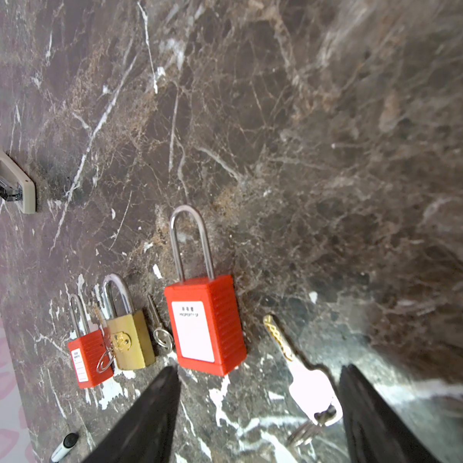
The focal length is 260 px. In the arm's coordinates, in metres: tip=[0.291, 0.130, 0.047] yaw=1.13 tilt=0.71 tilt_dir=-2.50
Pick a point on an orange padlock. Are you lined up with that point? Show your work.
Orange padlock: at (201, 299)
Where the gripper would land if lowered vertically: (302, 334)
Offset right in the picture ≈ -0.048 m
Offset up in the picture ≈ 0.012 m
Picture right, in the arm's axes = (cos(yaw), sin(yaw)) = (cos(1.13), sin(1.13)) = (0.427, 0.904)
Picture up, in the arm's axes = (-sin(yaw), cos(yaw)) = (-0.904, 0.427)
Move = offset right · picture right + offset up · picture up = -0.048 · (0.427, 0.904) + 0.012 · (-0.904, 0.427) = (-0.031, -0.038) m
Goal = tip + move = (0.291, 0.130) + (-0.031, -0.038) = (0.260, 0.092) m
Length of the move = √((-0.031)² + (-0.038)²) = 0.049 m
Lined up (within 0.02 m)? 0.049 ≥ 0.02, so no
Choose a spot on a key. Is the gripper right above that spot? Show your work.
Key: at (311, 388)
Where the gripper would land if lowered vertically: (302, 334)
Offset right in the picture ≈ 0.006 m
Offset up in the picture ≈ -0.024 m
Picture right, in the arm's axes = (cos(yaw), sin(yaw)) = (cos(1.13), sin(1.13)) = (0.427, 0.904)
Picture up, in the arm's axes = (-sin(yaw), cos(yaw)) = (-0.904, 0.427)
Move = offset right · picture right + offset up · picture up = 0.006 · (0.427, 0.904) + (-0.024) · (-0.904, 0.427) = (0.024, -0.005) m
Goal = tip + move = (0.291, 0.130) + (0.024, -0.005) = (0.315, 0.125) m
Length of the move = √(0.024² + (-0.005)²) = 0.025 m
Lined up (within 0.02 m)? 0.025 ≥ 0.02, so no
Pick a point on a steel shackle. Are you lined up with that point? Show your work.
Steel shackle: at (185, 208)
Where the gripper would land if lowered vertically: (302, 334)
Offset right in the picture ≈ -0.067 m
Offset up in the picture ≈ 0.055 m
Picture right, in the arm's axes = (cos(yaw), sin(yaw)) = (cos(1.13), sin(1.13)) = (0.427, 0.904)
Picture up, in the arm's axes = (-sin(yaw), cos(yaw)) = (-0.904, 0.427)
Move = offset right · picture right + offset up · picture up = -0.067 · (0.427, 0.904) + 0.055 · (-0.904, 0.427) = (-0.078, -0.037) m
Goal = tip + move = (0.291, 0.130) + (-0.078, -0.037) = (0.213, 0.093) m
Length of the move = √((-0.078)² + (-0.037)²) = 0.086 m
Lined up (within 0.02 m)? 0.086 ≥ 0.02, so no
